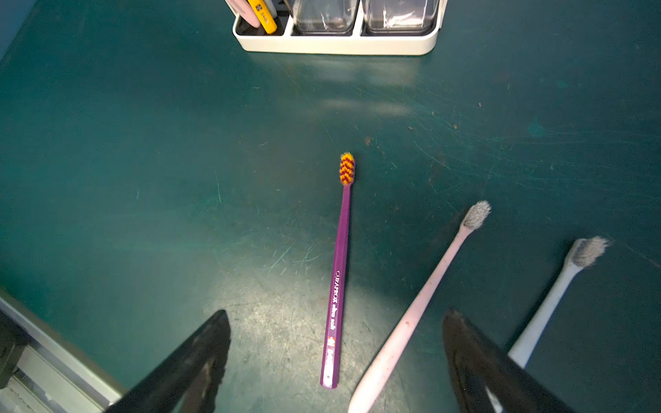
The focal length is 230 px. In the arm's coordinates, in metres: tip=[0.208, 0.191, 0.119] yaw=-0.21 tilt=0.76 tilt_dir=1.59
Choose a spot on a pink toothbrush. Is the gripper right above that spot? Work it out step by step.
Pink toothbrush: pixel (421, 304)
Where the gripper would land: (359, 293)
Error right in the image ≈ 0.050 m
Error up in the image ≈ -0.006 m
Image right, in the arm's axes = (cos(yaw), sin(yaw)) = (cos(-0.21), sin(-0.21)) = (0.978, -0.208)
Image up, in the arm's axes = (-sin(yaw), cos(yaw)) = (0.208, 0.978)
Move = error right × image right + error up × image up = 0.050 × (0.978, -0.208) + (-0.006) × (0.208, 0.978) = (0.048, -0.016) m
Goal = tip + move = (0.208, 0.191) + (0.048, -0.016) = (0.256, 0.175) m
Distance to move = √(0.048² + (-0.016)²) = 0.051 m
Lined up (within 0.02 m)? 0.051 ≥ 0.02, so no
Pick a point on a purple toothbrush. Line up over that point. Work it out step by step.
Purple toothbrush: pixel (339, 279)
Where the gripper would land: (359, 293)
Error right in the image ≈ -0.017 m
Error up in the image ≈ 0.011 m
Image right, in the arm's axes = (cos(yaw), sin(yaw)) = (cos(-0.21), sin(-0.21)) = (0.978, -0.208)
Image up, in the arm's axes = (-sin(yaw), cos(yaw)) = (0.208, 0.978)
Move = error right × image right + error up × image up = -0.017 × (0.978, -0.208) + 0.011 × (0.208, 0.978) = (-0.014, 0.014) m
Goal = tip + move = (0.208, 0.191) + (-0.014, 0.014) = (0.194, 0.205) m
Distance to move = √((-0.014)² + 0.014²) = 0.01980 m
Lined up already (within 0.02 m)? 0.01980 < 0.02, so yes
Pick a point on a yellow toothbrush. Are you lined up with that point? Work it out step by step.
Yellow toothbrush: pixel (262, 16)
Where the gripper would land: (359, 293)
Error right in the image ≈ -0.096 m
Error up in the image ≈ 0.264 m
Image right, in the arm's axes = (cos(yaw), sin(yaw)) = (cos(-0.21), sin(-0.21)) = (0.978, -0.208)
Image up, in the arm's axes = (-sin(yaw), cos(yaw)) = (0.208, 0.978)
Move = error right × image right + error up × image up = -0.096 × (0.978, -0.208) + 0.264 × (0.208, 0.978) = (-0.039, 0.278) m
Goal = tip + move = (0.208, 0.191) + (-0.039, 0.278) = (0.169, 0.469) m
Distance to move = √((-0.039)² + 0.278²) = 0.281 m
Lined up (within 0.02 m)? 0.281 ≥ 0.02, so no
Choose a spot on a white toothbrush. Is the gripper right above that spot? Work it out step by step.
White toothbrush: pixel (551, 304)
Where the gripper would land: (359, 293)
Error right in the image ≈ 0.142 m
Error up in the image ≈ -0.003 m
Image right, in the arm's axes = (cos(yaw), sin(yaw)) = (cos(-0.21), sin(-0.21)) = (0.978, -0.208)
Image up, in the arm's axes = (-sin(yaw), cos(yaw)) = (0.208, 0.978)
Move = error right × image right + error up × image up = 0.142 × (0.978, -0.208) + (-0.003) × (0.208, 0.978) = (0.138, -0.032) m
Goal = tip + move = (0.208, 0.191) + (0.138, -0.032) = (0.346, 0.159) m
Distance to move = √(0.138² + (-0.032)²) = 0.142 m
Lined up (within 0.02 m)? 0.142 ≥ 0.02, so no
